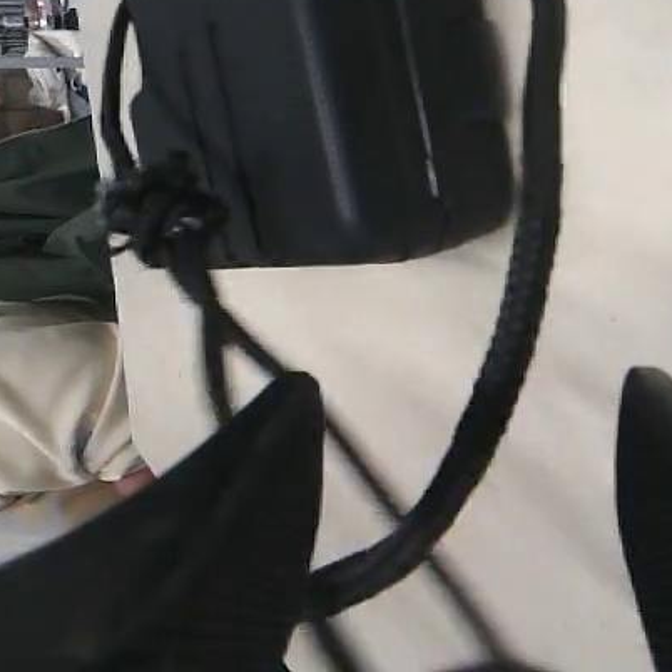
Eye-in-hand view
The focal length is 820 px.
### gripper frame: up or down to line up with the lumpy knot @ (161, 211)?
down

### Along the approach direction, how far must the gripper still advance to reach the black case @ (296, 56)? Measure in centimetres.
12.4 centimetres

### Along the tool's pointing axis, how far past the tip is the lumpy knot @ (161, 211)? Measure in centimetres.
19.3 centimetres

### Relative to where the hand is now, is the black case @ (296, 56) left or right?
left

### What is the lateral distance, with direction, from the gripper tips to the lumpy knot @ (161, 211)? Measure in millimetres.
left 105 millimetres

